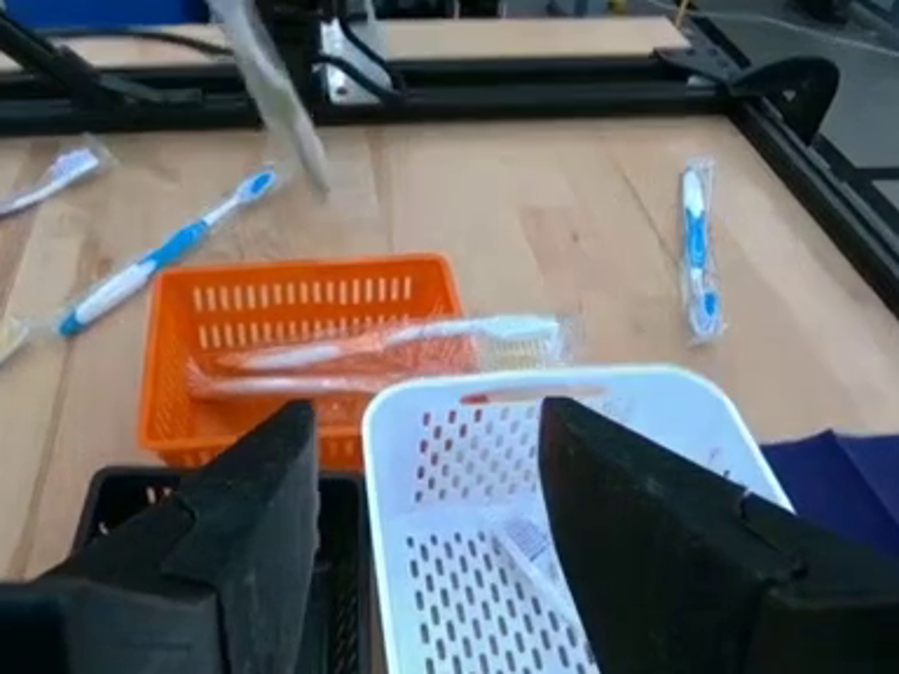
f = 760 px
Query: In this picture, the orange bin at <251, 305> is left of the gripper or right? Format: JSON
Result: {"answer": "left"}
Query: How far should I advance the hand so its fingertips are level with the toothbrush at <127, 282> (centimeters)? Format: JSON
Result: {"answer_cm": 33.0}
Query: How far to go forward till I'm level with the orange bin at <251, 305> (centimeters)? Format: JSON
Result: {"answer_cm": 27.9}
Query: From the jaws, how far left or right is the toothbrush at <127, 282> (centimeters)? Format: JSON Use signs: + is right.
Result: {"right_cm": -14.6}
